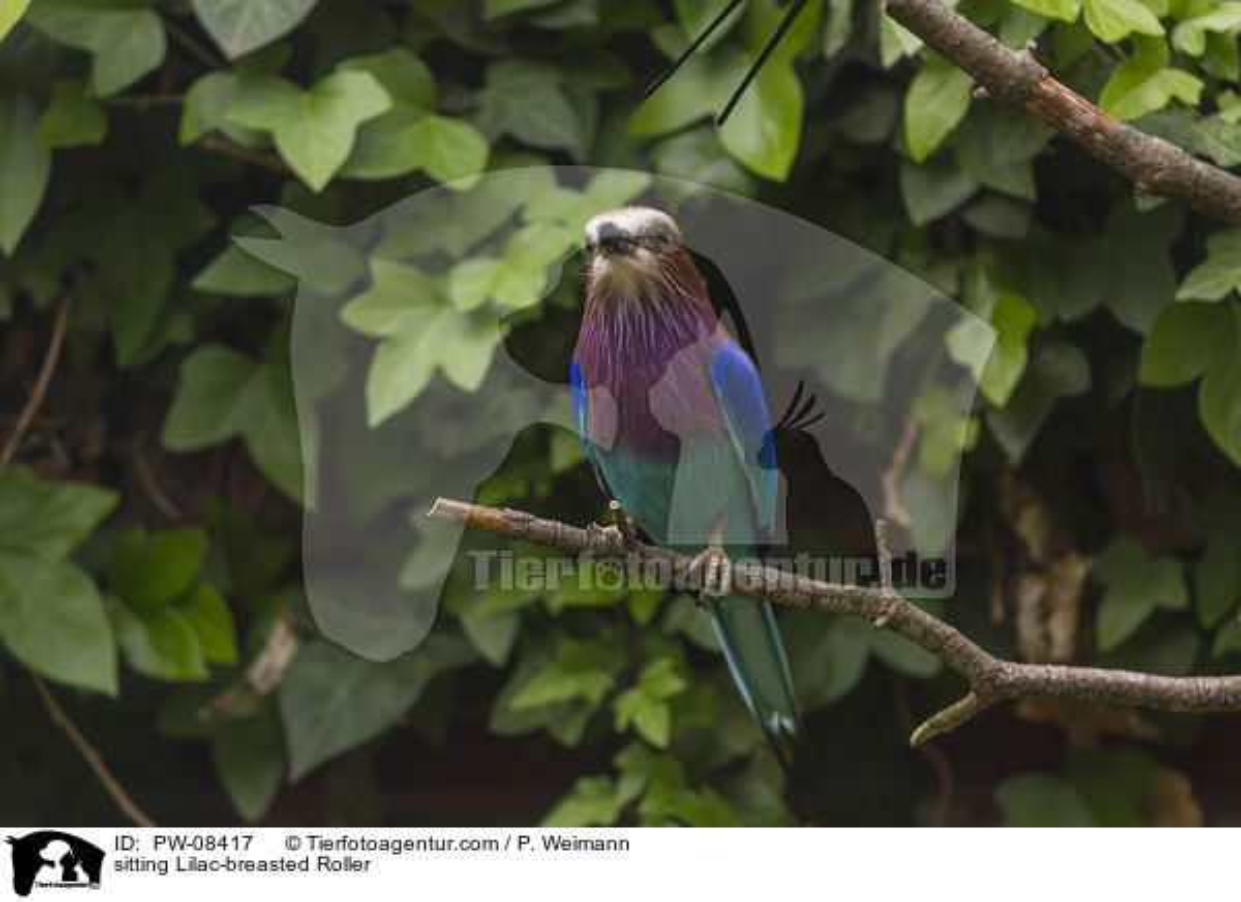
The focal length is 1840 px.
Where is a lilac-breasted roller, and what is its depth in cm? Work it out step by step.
Position in the image: (683, 431)
Edges: (613, 212), (782, 758)
Size in the image = √((782 - 613)² + (758 - 212)²) = 572 px
Real size ≈ 31.0 cm
Depth = focal length × real size / size in the image = 1840 × 31.0 / 572 = 99.7 cm
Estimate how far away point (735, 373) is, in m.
0.999
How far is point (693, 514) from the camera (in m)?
1.024
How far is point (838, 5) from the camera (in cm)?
138.5
